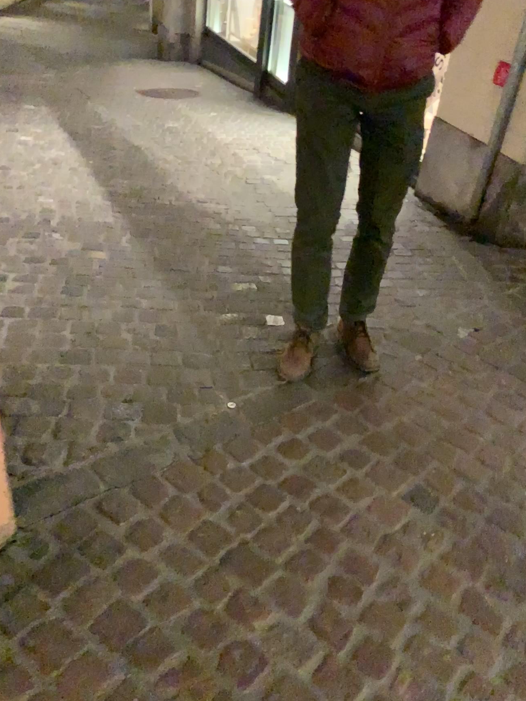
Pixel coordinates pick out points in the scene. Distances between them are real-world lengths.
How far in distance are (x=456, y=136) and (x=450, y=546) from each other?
2.95m

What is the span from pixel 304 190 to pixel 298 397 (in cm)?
67

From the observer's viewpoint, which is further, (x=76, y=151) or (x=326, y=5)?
(x=76, y=151)

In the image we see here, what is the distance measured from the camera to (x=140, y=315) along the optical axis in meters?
2.48

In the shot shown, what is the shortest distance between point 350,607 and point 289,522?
0.89ft

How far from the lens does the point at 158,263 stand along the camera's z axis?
9.70ft

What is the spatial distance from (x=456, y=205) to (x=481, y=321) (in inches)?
52.3

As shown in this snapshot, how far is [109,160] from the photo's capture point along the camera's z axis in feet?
15.2

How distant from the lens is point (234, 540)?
1574 mm

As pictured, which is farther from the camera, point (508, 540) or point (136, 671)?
point (508, 540)

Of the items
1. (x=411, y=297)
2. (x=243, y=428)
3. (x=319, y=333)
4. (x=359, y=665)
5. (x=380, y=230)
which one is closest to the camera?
(x=359, y=665)

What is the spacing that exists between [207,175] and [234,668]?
12.1ft

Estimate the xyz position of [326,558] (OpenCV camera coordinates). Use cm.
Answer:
(15, 51, 157)

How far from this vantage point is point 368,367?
7.56ft

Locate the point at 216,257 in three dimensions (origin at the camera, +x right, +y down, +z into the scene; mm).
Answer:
(-226, -450, 3095)

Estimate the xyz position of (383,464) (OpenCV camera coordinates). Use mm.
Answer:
(357, 337, 1896)

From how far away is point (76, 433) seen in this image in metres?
1.83

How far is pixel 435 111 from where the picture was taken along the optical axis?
410 centimetres

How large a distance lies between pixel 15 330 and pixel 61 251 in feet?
2.65

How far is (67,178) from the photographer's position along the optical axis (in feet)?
13.5

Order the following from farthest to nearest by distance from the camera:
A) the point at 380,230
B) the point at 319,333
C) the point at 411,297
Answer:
the point at 411,297, the point at 319,333, the point at 380,230

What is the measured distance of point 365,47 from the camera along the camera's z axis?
1.70 metres
